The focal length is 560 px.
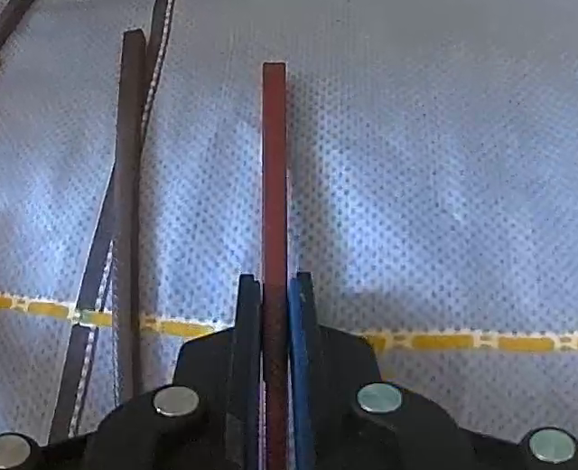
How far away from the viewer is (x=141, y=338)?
139 millimetres

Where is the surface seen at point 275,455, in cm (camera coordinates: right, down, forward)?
(-0.3, 5.0, 12.0)

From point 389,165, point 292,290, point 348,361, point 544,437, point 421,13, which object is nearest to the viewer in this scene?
point 544,437

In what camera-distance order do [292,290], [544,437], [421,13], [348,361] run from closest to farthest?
[544,437], [348,361], [292,290], [421,13]

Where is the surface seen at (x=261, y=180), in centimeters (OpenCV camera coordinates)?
(-0.8, -1.5, 15.4)

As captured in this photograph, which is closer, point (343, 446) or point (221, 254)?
point (343, 446)

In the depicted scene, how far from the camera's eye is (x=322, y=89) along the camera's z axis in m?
0.163

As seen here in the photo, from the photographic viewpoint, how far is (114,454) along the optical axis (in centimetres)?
7.3

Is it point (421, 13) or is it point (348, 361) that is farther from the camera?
point (421, 13)

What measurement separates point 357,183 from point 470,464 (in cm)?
9.1

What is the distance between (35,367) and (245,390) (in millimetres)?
77

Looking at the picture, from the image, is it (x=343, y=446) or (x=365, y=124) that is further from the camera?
(x=365, y=124)

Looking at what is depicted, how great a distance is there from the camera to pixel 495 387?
122 millimetres

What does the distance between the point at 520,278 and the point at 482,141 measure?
41 millimetres

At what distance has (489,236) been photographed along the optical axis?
0.451ft

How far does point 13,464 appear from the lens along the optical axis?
6.9cm

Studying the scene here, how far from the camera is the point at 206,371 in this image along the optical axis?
3.83 inches

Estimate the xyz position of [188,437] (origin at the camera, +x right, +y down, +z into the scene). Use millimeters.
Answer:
(-15, 31, 81)

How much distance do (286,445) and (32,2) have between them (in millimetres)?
196

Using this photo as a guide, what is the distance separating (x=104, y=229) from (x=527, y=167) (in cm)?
12.0

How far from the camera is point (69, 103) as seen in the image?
174 millimetres

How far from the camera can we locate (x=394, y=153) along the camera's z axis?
0.495 ft

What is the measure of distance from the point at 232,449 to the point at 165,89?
0.411 ft
